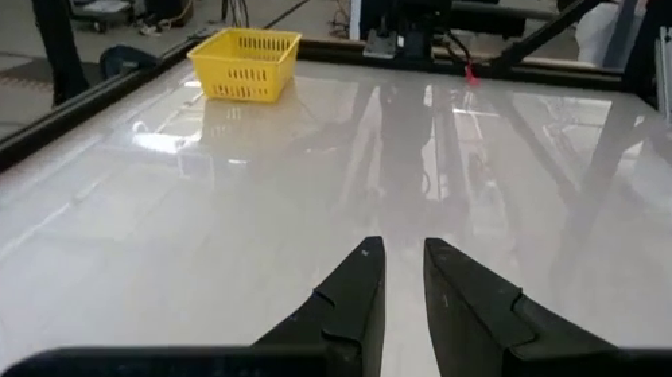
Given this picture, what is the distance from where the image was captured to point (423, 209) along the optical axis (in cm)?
35.6

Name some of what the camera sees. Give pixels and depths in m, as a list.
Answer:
- yellow tray [245,66]: 0.530 m

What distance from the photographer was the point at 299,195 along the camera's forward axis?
0.368m

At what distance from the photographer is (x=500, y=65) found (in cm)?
71.3

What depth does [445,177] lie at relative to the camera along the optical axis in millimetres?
401

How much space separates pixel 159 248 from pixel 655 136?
551 mm

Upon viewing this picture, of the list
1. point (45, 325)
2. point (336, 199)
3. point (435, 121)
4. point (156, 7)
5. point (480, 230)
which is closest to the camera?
point (45, 325)

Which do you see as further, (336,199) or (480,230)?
(336,199)

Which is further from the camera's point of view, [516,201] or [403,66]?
[403,66]

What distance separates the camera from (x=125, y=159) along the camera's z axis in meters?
0.410

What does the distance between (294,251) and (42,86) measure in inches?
136.99

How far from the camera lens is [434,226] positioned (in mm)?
337

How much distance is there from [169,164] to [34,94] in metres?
3.200

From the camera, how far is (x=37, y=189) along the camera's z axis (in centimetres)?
36.8

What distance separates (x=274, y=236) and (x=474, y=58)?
554mm

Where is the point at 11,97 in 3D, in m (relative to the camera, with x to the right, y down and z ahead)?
(-2.077, -0.586, 2.913)

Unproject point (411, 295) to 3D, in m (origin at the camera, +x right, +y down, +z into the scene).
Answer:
(0.048, 0.068, 0.277)

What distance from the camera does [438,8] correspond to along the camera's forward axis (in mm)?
660
